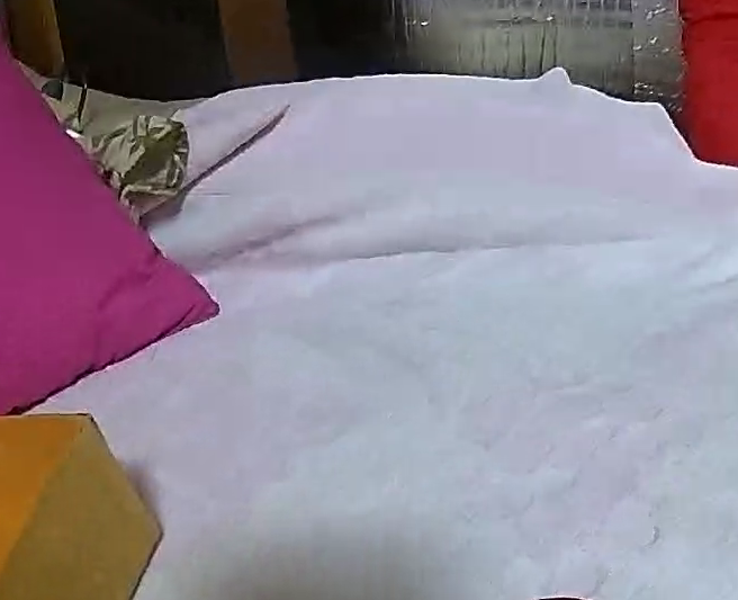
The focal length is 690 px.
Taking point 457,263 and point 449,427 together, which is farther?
point 457,263

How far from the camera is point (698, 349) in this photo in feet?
1.030

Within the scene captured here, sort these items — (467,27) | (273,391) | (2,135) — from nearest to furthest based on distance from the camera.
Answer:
(273,391) < (2,135) < (467,27)

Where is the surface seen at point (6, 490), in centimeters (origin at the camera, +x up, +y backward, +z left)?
(-6.9, -26.8, 16.3)

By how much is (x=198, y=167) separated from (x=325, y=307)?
0.199 m

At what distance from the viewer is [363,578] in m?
0.225

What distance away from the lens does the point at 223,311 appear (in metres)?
0.462

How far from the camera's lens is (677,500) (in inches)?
9.07

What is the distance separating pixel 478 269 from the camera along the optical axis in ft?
1.424

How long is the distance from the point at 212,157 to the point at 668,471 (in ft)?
1.407

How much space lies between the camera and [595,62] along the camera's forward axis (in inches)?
34.86

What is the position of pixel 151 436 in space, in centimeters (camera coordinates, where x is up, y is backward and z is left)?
(-6.1, -32.8, 10.9)

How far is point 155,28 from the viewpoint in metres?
0.852

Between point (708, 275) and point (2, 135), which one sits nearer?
point (708, 275)

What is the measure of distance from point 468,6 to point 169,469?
813 mm

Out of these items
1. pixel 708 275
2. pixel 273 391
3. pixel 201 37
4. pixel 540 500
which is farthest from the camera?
pixel 201 37

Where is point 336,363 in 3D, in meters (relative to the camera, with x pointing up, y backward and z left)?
(-0.032, -0.356, 0.016)

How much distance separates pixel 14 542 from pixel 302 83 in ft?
1.842

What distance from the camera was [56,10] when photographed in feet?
2.852

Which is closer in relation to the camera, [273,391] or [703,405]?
[703,405]

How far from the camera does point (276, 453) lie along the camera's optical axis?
295mm

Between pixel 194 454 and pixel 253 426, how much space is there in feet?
0.101

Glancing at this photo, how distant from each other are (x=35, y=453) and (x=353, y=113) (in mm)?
396
